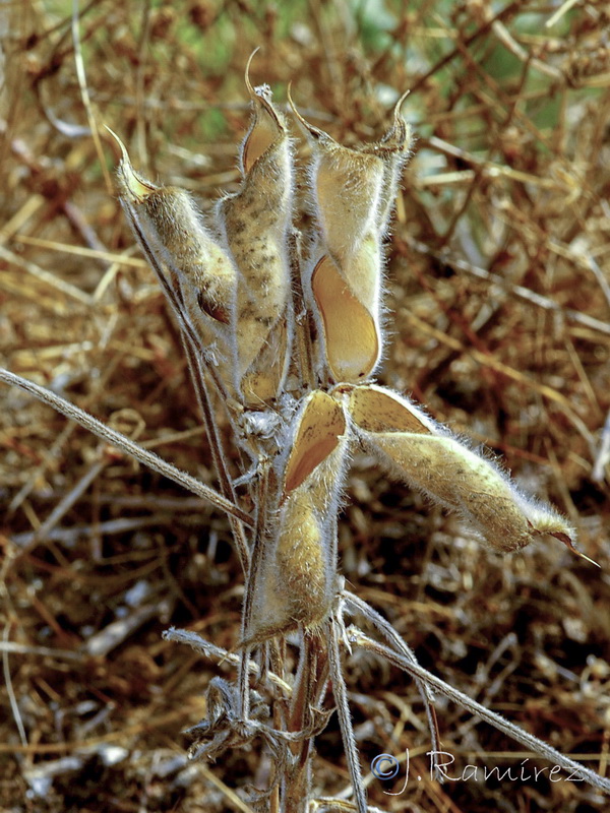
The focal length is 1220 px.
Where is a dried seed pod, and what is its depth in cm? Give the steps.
Position in the image: (260, 251)
Endpoints: (257, 403), (263, 86)
Apparent span = √((263 - 257)² + (403 - 86)²) = 317 px
Physical span ≈ 4.8 cm
Depth = focal length × physical span / apparent span = 1220 × 4.8 / 317 = 18.5 cm
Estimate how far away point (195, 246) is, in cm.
18.3
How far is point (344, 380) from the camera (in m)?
0.187
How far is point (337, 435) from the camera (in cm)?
17.9
